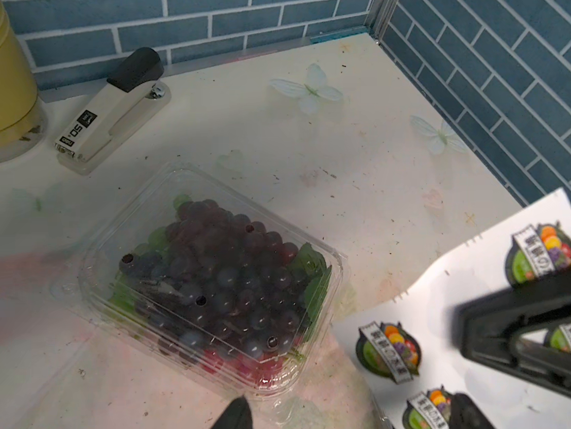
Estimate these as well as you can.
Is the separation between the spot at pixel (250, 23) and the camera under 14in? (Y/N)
N
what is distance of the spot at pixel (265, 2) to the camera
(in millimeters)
528mm
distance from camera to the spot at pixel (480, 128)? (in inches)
23.7in
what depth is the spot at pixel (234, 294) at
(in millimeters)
301mm
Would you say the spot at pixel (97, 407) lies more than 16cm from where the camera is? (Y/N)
Y
